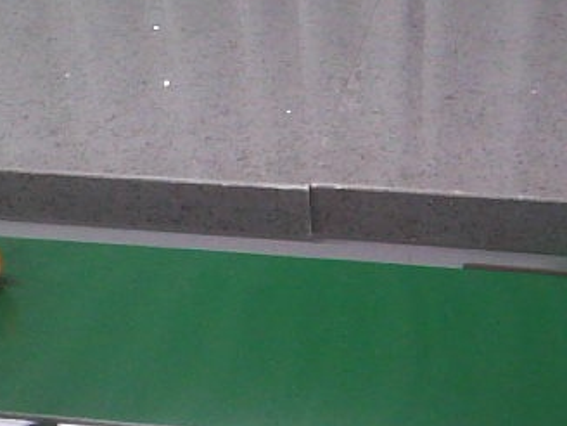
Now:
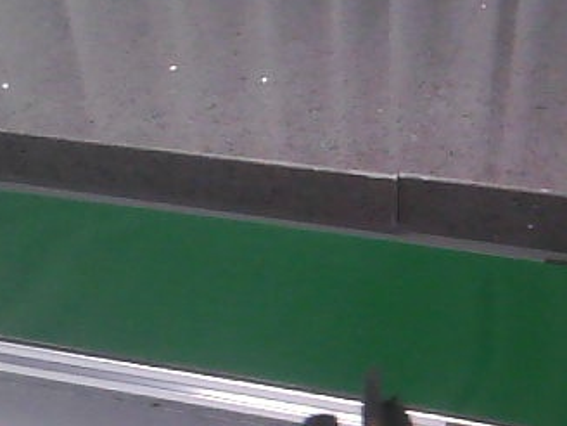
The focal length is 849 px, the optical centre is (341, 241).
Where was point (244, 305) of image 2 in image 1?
[157, 343]
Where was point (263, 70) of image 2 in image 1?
[165, 71]
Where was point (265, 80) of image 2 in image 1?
[167, 83]
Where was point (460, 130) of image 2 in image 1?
[372, 129]
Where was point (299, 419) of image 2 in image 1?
out of view
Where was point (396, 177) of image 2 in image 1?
[308, 187]
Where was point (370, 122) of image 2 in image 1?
[279, 125]
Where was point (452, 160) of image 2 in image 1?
[364, 164]
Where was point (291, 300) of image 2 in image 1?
[206, 333]
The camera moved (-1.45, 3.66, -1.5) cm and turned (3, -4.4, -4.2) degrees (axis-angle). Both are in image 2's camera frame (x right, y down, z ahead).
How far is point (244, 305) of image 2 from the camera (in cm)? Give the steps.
Match in image 1: (157, 343)
Lens distortion: small
Corrected for the turn = (157, 343) rotated by (-3, 4.4, 4.2) degrees = (215, 375)
Disparity in y = 375 - 305 = 70 px
Pixels from centre = 375 - 241 = 134 px
Depth = (focal length · move down - pixels from centre · move ahead) / disparity = (849 · 3.66 - 134 · (-1.5)) / 70 = (3107.34 - (-201)) / 70 = 3308.34 / 70 = 47.3 cm
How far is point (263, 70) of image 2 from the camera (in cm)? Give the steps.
Match in image 1: (165, 71)
Lens distortion: small
Corrected for the turn = (165, 71) rotated by (-3, 4.4, 4.2) degrees = (244, 109)
Disparity in y = 109 - 70 = 39 px
Pixels from centre = 109 - 241 = -132 px
Depth = (focal length · move down - pixels from centre · move ahead) / disparity = (849 · 3.66 - (-132) · (-1.5)) / 39 = (3107.34 - 198) / 39 = 2909.34 / 39 = 74.6 cm
